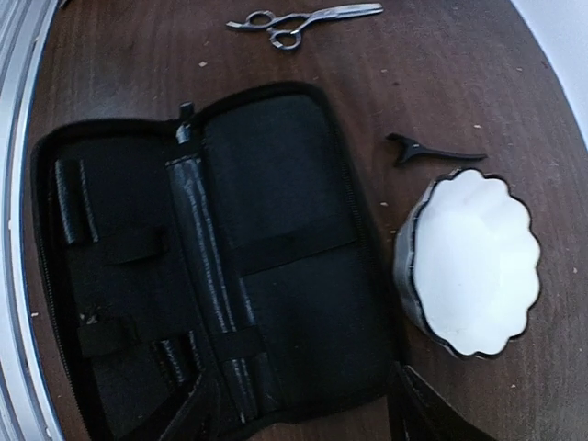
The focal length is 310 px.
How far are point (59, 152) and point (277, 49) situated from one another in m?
0.19

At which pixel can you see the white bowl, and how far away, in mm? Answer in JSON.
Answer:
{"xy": [473, 262], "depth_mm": 227}

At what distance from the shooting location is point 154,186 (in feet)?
0.60

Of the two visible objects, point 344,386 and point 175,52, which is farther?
point 175,52

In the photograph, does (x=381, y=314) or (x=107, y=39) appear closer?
(x=381, y=314)

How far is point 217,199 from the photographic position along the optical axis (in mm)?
195

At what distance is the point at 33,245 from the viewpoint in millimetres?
167

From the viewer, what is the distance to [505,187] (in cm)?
20.9

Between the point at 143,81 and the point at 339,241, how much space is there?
0.633 ft

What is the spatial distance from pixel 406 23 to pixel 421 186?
0.650ft

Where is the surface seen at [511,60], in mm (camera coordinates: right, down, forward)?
(300, -223, 329)

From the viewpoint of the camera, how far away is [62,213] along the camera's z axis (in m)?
0.15

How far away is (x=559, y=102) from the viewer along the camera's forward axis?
1.129 feet

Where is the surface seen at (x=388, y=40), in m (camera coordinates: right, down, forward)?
(0.091, -0.181, 0.273)

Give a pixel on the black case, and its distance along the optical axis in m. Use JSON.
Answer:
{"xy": [230, 266], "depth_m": 0.189}

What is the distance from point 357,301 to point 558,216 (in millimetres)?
296

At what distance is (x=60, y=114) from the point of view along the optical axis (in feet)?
0.62

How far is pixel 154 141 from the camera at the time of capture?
0.626 feet
